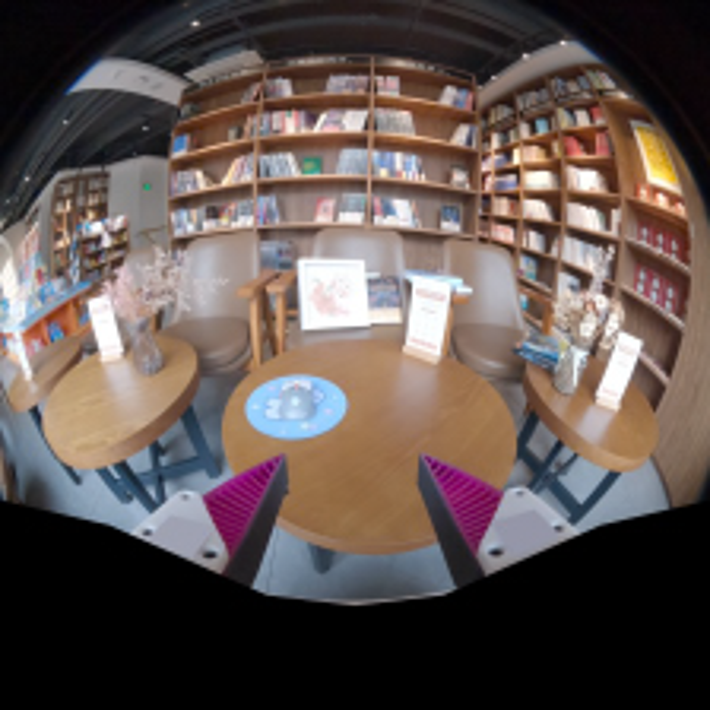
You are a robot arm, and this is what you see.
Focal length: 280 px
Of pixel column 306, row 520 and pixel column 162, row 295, pixel column 306, row 520 is lower.
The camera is 36 cm above the work surface.
